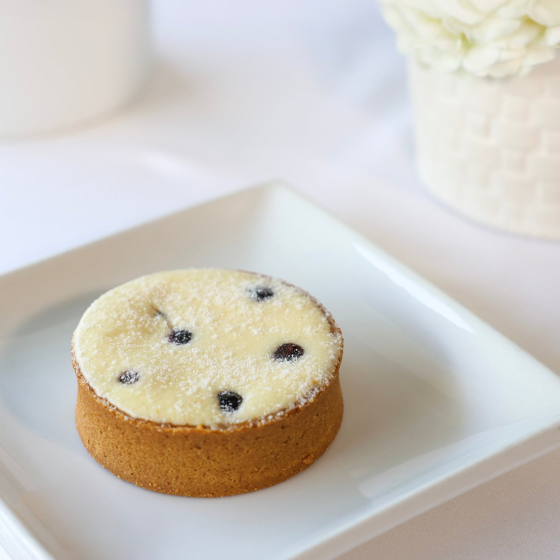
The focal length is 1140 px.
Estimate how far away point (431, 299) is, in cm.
38.4
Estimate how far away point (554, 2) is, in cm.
37.3
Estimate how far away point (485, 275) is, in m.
0.445
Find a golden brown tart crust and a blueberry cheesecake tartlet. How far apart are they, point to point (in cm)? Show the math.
Golden brown tart crust: at (206, 445), depth ~ 33.0 cm
Blueberry cheesecake tartlet: at (206, 381), depth ~ 33.5 cm
Gap across the image ~ 1.8 cm
Depth gap = 33.5 - 33.0 = 0.5 cm
Straight-line distance = sqrt(gap across the image**2 + depth gap**2) = sqrt(1.8**2 + 0.5**2) = 1.9 cm
